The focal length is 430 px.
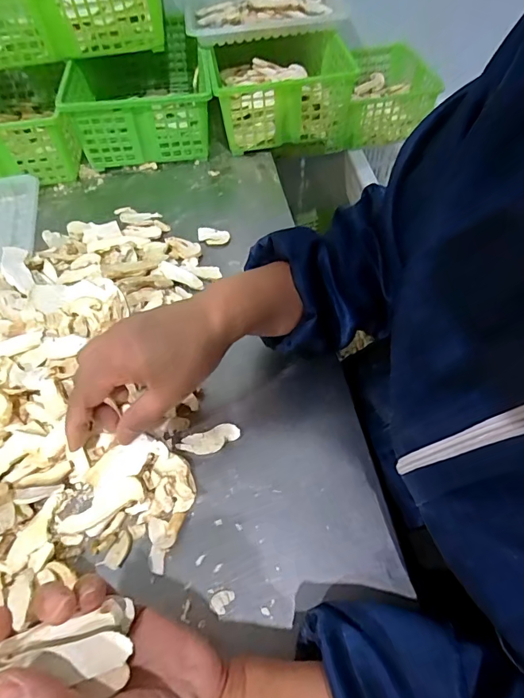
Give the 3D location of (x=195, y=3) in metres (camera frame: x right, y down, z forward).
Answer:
(-0.124, -0.643, 0.794)

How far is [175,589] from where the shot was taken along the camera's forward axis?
326mm

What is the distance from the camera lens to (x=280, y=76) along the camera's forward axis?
69.2 centimetres

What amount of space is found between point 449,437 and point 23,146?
684 millimetres

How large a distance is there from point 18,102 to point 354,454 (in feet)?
3.088

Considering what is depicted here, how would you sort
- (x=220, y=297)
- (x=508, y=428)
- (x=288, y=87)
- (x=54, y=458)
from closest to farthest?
(x=508, y=428) < (x=220, y=297) < (x=54, y=458) < (x=288, y=87)

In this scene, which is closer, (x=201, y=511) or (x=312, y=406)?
(x=201, y=511)

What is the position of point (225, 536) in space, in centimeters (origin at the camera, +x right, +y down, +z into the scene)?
(-3.0, 15.2, 34.7)

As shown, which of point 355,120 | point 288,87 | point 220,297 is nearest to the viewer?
point 220,297

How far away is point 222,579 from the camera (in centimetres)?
32.9

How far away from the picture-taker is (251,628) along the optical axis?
310 millimetres

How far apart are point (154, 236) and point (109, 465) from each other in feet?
1.052

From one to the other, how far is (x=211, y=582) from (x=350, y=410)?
0.192 m

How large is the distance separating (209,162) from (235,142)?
0.167 feet

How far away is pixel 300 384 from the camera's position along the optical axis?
1.421 ft

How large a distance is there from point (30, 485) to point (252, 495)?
19.0cm

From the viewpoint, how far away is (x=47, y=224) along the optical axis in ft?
2.007

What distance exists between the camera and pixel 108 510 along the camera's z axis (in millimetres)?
349

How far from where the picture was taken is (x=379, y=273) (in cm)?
37.4

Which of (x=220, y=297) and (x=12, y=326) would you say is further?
(x=12, y=326)

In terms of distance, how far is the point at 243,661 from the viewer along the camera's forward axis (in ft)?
0.822

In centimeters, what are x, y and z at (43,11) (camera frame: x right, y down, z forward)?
(-33.3, -51.5, 65.2)

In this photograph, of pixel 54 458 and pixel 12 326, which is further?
pixel 12 326
